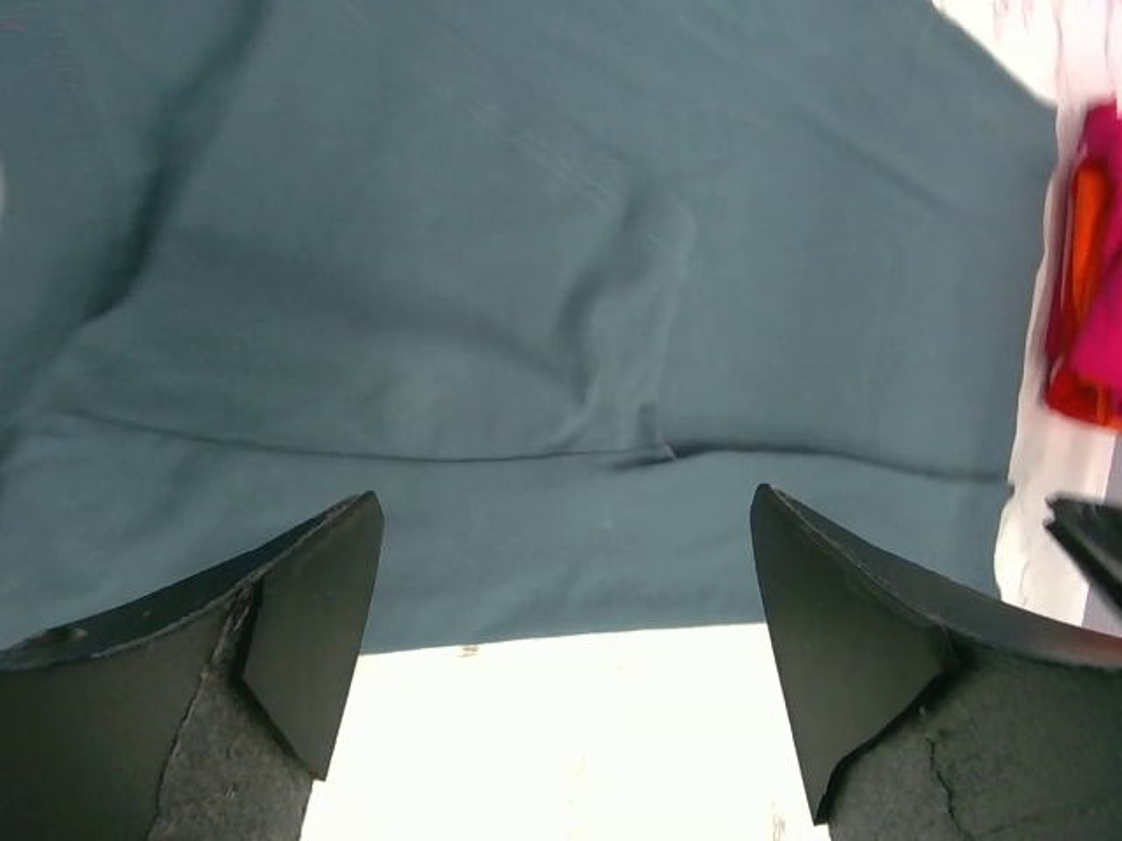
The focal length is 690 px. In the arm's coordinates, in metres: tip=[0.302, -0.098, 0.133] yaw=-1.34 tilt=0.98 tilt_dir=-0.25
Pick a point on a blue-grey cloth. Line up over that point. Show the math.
Blue-grey cloth: pixel (551, 272)
Going straight down, the gripper lands at: (377, 462)
Error right in the image ≈ 0.074 m
Error up in the image ≈ 0.075 m
Image right, in the arm's axes = (cos(yaw), sin(yaw)) = (cos(-1.34), sin(-1.34)) = (0.229, -0.973)
Image up, in the arm's axes = (-sin(yaw), cos(yaw)) = (0.973, 0.229)
Move = error right × image right + error up × image up = 0.074 × (0.229, -0.973) + 0.075 × (0.973, 0.229) = (0.090, -0.055) m
Goal = tip + move = (0.302, -0.098) + (0.090, -0.055) = (0.392, -0.153) m
Length of the move = √(0.090² + (-0.055)²) = 0.105 m
Lined up before moving (within 0.02 m)? 0.105 ≥ 0.02, so no
